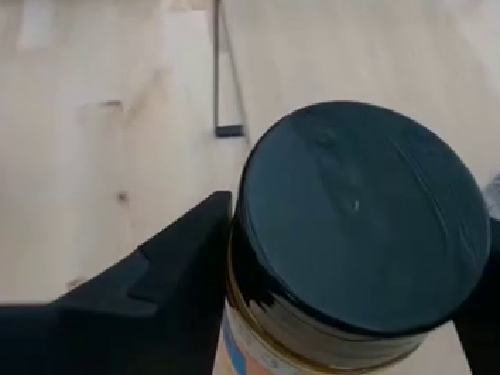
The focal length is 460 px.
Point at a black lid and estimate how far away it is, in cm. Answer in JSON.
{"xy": [365, 218], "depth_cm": 7.5}
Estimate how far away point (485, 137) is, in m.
0.240
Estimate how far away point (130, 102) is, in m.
0.406
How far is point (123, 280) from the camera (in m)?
0.064
